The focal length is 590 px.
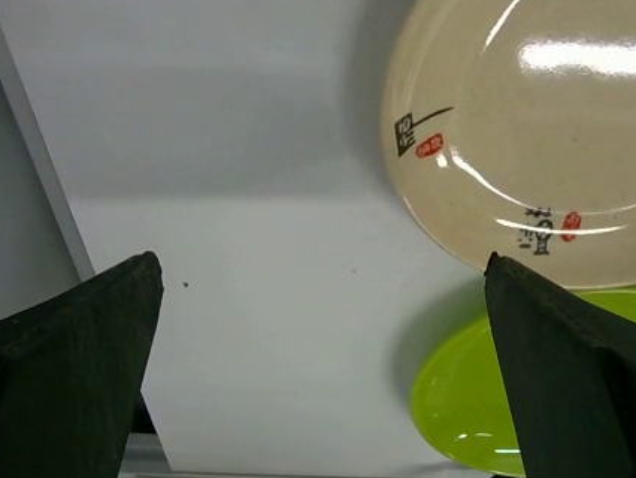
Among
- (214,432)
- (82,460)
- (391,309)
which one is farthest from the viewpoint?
(214,432)

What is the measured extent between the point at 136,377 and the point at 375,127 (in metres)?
0.11

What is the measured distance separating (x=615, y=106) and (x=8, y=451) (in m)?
0.19

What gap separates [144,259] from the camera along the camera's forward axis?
149mm

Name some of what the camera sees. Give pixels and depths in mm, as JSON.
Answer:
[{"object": "beige plate", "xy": [609, 63], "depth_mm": 173}, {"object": "table", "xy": [238, 136], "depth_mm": 205}, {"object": "lime green plate", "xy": [462, 399], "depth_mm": 292}]

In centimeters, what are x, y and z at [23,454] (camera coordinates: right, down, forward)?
(-4.4, 3.2, 9.1)

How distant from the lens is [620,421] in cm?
7.7

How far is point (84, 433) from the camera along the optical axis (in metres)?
0.11

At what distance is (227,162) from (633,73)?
5.49 inches

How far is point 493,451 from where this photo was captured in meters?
0.31

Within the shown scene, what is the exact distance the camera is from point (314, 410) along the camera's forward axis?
321 millimetres

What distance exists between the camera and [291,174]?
0.704 ft

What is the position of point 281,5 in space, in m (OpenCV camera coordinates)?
(-0.011, -0.070, 0.172)

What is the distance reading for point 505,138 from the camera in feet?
0.64

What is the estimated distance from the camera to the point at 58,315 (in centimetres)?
10.5

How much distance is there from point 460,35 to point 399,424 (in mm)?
226

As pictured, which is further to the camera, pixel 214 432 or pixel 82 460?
pixel 214 432

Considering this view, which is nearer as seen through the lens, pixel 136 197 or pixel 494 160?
pixel 494 160
